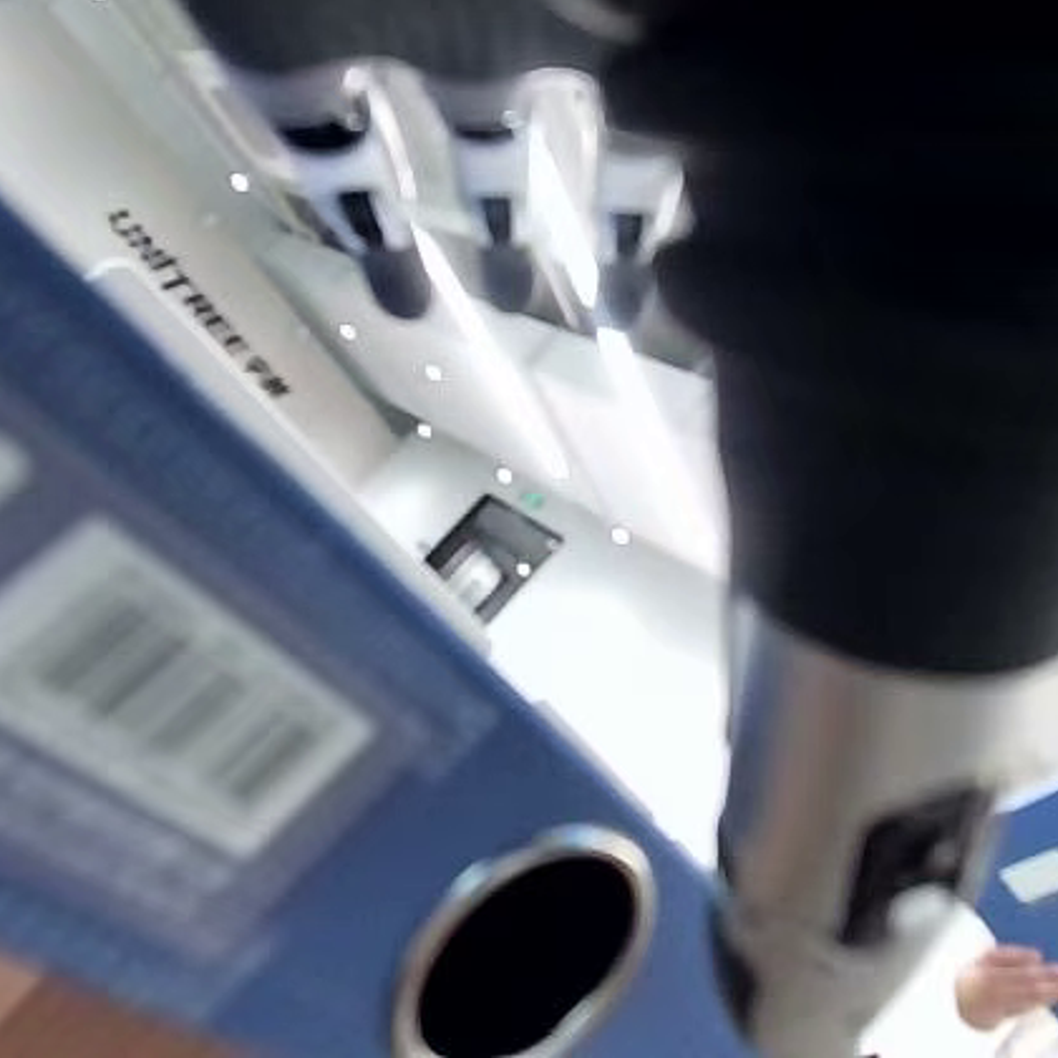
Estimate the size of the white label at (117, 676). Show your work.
True size ≈ 2.9 cm
Edges: (2, 590), (296, 810)
Size in the image = √((296 - 2)² + (810 - 590)²) = 367 px
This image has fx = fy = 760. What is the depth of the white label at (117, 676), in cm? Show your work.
Distance = focal length × true size / size in the image = 760 × 2.9 / 367 = 6.0 cm
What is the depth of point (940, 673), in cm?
6.1
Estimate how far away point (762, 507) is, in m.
0.060
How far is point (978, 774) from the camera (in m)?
0.071
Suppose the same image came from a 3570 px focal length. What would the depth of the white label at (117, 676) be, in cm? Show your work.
Distance = focal length × true size / size in the image = 3570 × 2.9 / 367 = 28.2 cm
